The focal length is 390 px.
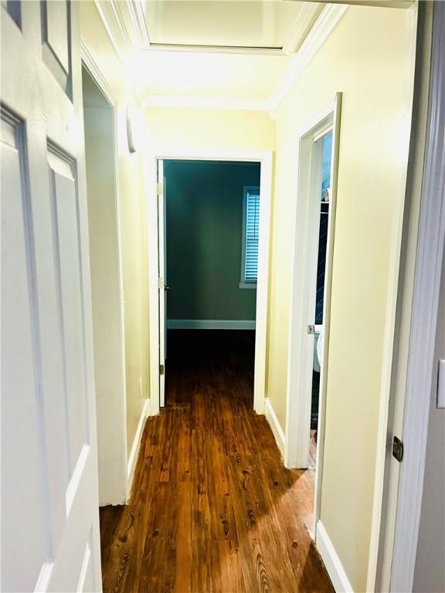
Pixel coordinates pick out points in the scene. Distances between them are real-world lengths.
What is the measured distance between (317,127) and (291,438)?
182cm

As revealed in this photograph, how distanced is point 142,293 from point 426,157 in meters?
2.28

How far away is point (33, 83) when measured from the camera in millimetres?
555

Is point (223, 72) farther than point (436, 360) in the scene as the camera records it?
Yes

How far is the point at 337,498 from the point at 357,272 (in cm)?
95

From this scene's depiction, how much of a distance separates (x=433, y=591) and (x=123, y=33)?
2.43m

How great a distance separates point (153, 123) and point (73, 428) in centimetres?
260

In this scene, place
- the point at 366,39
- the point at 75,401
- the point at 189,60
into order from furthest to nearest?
1. the point at 189,60
2. the point at 366,39
3. the point at 75,401

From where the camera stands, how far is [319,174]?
228cm

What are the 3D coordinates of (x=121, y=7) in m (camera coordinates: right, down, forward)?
(-0.43, -1.22, 1.65)

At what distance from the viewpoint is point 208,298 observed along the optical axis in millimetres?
5898

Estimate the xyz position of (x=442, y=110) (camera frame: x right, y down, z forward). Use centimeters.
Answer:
(50, -42, 89)

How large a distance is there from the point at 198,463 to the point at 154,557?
76 cm

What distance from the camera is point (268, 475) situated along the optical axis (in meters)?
2.40

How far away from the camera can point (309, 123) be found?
80.2 inches

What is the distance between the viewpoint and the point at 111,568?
1.71 metres

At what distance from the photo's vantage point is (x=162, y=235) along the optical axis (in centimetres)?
306

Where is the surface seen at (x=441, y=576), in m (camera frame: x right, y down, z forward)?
(0.63, 0.80, 1.11)

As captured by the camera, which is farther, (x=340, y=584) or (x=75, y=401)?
(x=340, y=584)

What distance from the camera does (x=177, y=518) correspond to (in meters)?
2.03

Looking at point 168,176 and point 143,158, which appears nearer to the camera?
point 143,158

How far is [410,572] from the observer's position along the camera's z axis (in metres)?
1.07

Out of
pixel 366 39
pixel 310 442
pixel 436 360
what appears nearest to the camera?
pixel 436 360
